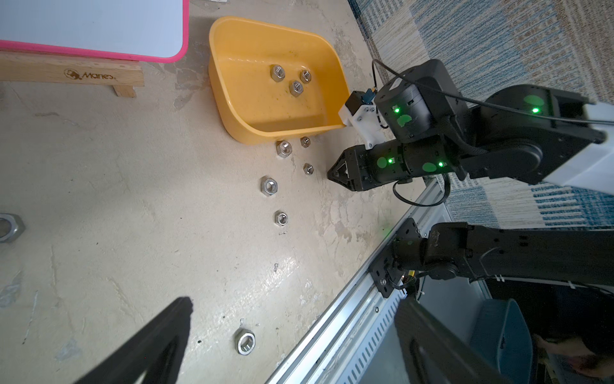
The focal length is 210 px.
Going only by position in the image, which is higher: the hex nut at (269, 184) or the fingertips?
The hex nut at (269, 184).
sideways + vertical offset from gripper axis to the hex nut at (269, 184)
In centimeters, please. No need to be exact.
4 cm left; 7 cm down.
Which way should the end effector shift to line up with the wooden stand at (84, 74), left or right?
Left.
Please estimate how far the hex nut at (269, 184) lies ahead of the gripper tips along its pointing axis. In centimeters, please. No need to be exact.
25 cm.
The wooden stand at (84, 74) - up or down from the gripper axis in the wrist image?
Up.
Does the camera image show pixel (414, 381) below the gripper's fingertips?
Yes.
